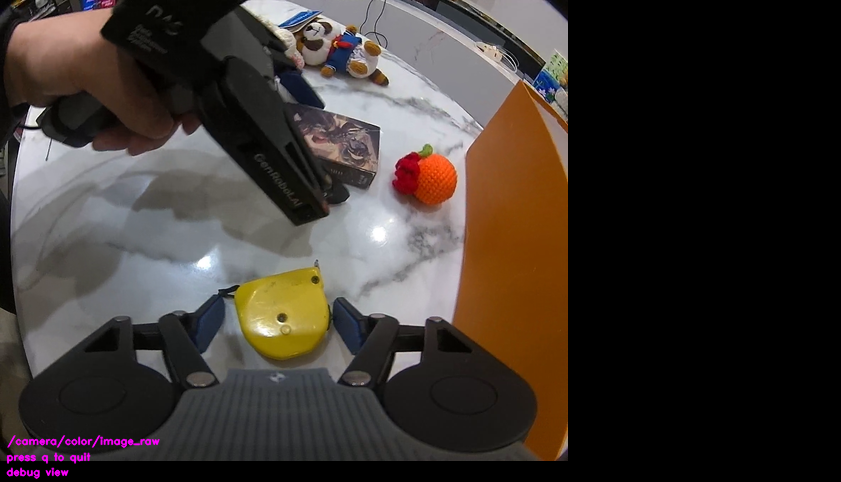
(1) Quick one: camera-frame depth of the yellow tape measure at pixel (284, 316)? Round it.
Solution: approx. 0.14 m
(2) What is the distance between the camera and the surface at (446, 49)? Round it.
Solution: approx. 0.77 m
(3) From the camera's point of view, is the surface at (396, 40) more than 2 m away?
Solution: nope
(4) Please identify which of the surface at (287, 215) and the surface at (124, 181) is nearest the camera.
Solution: the surface at (287, 215)
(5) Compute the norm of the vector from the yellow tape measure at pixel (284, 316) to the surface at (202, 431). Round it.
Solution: approx. 0.11 m
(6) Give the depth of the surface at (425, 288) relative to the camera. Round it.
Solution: approx. 0.17 m
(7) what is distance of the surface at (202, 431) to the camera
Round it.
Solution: approx. 0.04 m
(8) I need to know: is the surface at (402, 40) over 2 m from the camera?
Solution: nope
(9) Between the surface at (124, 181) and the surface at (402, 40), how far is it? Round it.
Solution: approx. 1.36 m
